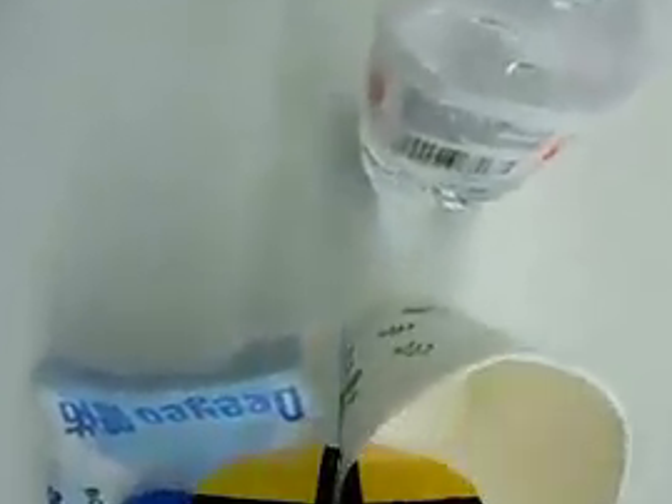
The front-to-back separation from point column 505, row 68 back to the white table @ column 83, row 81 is 0.119 m.
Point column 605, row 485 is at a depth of 0.098 m.
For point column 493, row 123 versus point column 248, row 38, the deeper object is point column 248, row 38.
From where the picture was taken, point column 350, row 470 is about 0.101 m away.
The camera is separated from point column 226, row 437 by 0.174 m.
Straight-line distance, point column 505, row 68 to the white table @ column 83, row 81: 0.188 m.
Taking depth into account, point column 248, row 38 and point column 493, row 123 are 0.143 m apart.
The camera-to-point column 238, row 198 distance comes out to 0.196 m.
